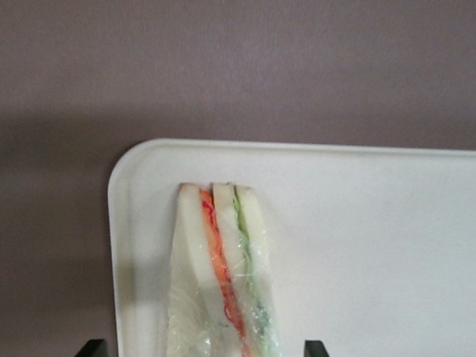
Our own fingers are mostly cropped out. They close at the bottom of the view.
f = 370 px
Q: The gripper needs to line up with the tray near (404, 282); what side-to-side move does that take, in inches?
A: 5.7 inches right.
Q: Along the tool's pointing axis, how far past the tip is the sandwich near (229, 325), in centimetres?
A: 3.3 centimetres more.
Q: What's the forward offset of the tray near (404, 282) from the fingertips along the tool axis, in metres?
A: Approximately 0.126 metres.
